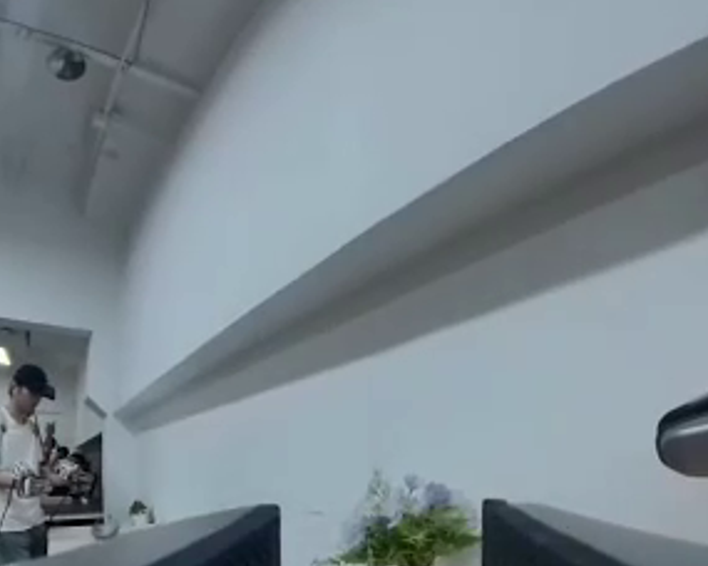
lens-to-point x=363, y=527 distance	449 millimetres
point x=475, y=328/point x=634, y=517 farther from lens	Point x=475, y=328
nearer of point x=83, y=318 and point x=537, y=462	Point x=537, y=462
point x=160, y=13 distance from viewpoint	1527 millimetres
